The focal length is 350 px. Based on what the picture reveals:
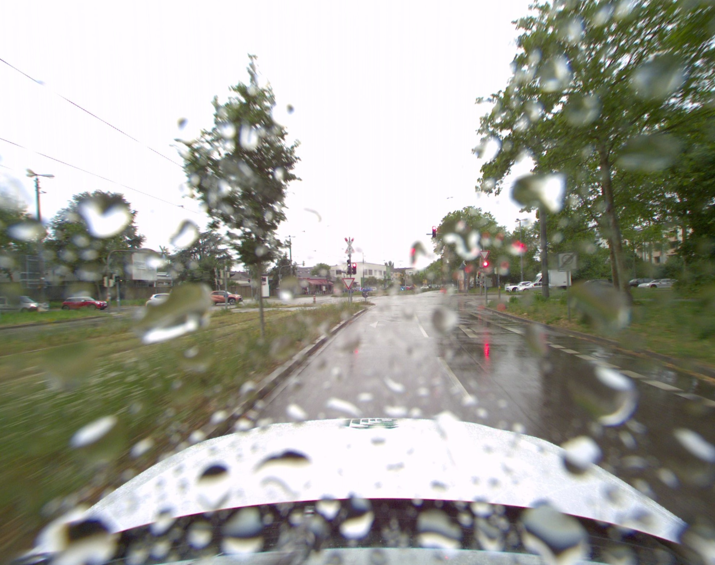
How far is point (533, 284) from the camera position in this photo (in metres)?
41.5

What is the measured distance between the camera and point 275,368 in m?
6.29

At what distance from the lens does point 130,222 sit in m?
57.6

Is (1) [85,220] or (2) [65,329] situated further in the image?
(1) [85,220]

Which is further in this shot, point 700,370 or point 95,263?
point 95,263

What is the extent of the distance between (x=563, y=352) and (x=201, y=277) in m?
62.9

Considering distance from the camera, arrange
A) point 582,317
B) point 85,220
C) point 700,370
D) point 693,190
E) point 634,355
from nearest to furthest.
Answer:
point 700,370, point 634,355, point 582,317, point 693,190, point 85,220

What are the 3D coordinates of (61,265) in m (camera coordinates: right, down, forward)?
(-43.12, -2.39, 51.77)

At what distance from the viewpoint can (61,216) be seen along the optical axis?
5432 centimetres

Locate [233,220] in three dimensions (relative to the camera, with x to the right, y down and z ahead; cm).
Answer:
(-286, -141, 817)

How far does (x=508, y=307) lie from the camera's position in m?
19.0

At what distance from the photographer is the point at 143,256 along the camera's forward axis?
6444 cm

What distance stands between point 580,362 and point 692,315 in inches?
226

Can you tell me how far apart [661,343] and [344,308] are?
13960mm

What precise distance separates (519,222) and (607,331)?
47686mm

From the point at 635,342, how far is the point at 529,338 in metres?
2.40

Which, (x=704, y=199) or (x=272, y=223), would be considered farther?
(x=704, y=199)

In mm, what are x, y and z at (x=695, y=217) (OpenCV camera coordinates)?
(18851, -3564, 19112)

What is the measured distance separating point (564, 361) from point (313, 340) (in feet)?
18.9

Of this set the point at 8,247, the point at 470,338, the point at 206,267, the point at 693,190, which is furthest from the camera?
the point at 206,267

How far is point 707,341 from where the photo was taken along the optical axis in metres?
6.99

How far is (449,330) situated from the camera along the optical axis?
11.9 m

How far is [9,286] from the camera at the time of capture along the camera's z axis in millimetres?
61870
